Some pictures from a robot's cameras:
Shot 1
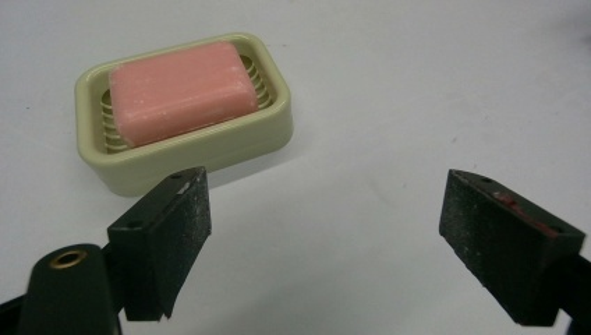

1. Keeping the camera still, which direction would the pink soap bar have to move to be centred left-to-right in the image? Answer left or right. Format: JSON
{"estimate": "right"}
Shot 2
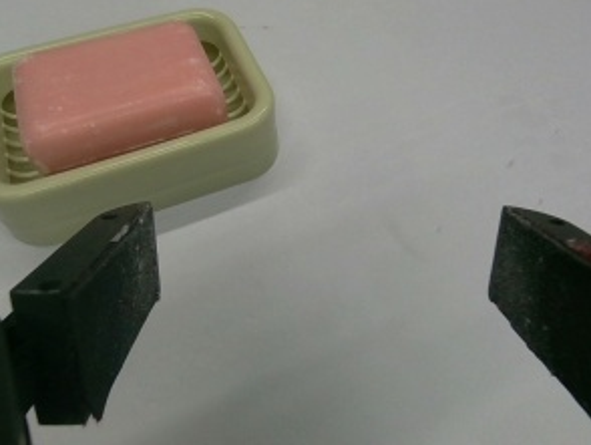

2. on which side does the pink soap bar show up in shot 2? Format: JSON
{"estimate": "left"}
